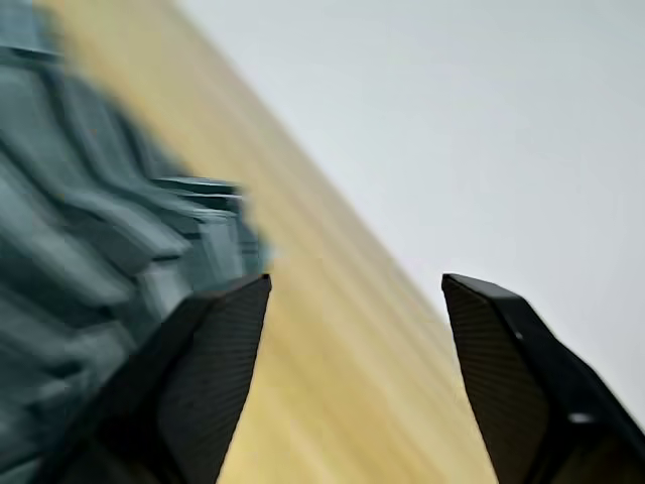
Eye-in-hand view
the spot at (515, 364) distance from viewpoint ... 6.1 cm
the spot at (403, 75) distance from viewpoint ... 58.7 cm
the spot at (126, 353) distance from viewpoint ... 16.1 cm
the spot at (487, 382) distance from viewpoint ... 7.2 cm
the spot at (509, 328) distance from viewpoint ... 6.3 cm
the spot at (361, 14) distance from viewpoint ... 58.0 cm
